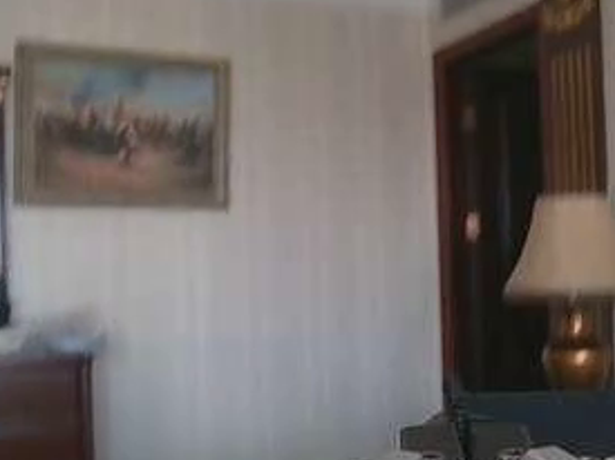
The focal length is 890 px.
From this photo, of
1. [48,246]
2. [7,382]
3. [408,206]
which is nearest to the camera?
[7,382]

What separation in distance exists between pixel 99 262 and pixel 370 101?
1366mm

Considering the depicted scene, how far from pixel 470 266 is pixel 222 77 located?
4.474 feet

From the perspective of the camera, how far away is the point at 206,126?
369.3cm

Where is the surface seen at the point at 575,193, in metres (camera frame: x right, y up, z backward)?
(0.957, 0.131, -3.055)

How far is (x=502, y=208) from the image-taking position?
13.062ft

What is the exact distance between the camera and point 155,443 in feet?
11.692

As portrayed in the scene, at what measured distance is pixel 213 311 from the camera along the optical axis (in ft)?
12.060

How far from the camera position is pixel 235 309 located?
12.174ft

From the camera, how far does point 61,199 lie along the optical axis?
3.479 m

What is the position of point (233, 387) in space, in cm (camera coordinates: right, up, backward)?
(-29.5, -65.1, -368.8)

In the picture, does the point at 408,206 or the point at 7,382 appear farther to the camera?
the point at 408,206

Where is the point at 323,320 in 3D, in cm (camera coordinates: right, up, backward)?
(7.6, -39.3, -383.8)

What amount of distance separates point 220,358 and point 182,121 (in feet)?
3.211

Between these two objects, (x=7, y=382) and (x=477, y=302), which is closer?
(x=7, y=382)

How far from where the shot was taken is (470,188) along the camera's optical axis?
396.0 centimetres

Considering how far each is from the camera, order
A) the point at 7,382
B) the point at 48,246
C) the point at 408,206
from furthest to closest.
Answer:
the point at 408,206 → the point at 48,246 → the point at 7,382

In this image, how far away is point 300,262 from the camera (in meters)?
3.820

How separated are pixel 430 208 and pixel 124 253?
1387 mm

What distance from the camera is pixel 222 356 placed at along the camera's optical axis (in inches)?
144.75

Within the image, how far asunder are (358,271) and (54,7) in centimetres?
163.3

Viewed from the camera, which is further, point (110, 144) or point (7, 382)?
point (110, 144)

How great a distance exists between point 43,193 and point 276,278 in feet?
3.214
